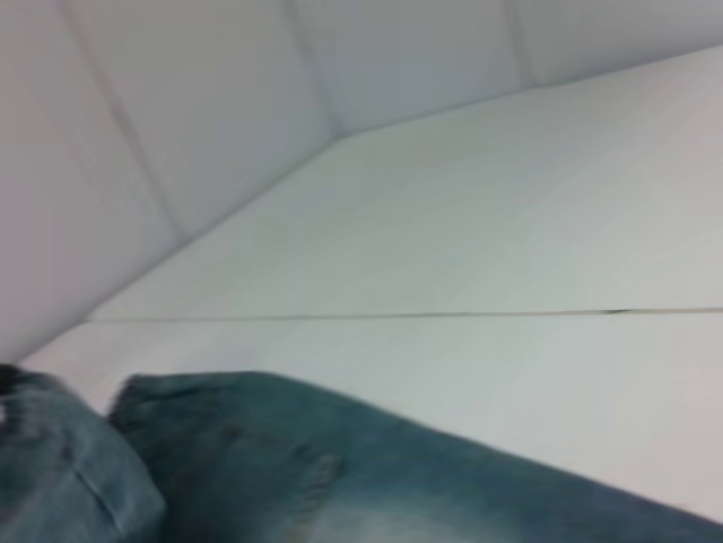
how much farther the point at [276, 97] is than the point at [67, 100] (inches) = 9.5
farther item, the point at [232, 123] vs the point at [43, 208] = point at [232, 123]
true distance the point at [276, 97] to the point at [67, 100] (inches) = 13.2
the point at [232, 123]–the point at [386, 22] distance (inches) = 10.7
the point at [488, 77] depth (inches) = 38.4
